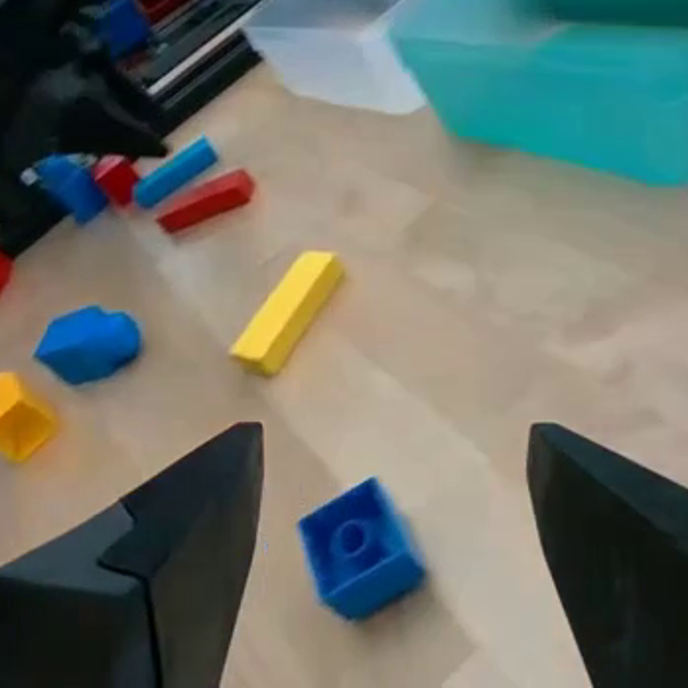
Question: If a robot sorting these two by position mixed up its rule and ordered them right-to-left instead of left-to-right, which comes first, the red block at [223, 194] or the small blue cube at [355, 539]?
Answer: the small blue cube

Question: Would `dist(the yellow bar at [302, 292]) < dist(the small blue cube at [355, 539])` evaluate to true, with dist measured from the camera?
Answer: no

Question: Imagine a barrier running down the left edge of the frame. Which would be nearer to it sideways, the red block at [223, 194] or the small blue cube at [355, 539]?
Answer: the red block

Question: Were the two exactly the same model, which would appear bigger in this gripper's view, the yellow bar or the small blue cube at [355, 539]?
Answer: the small blue cube

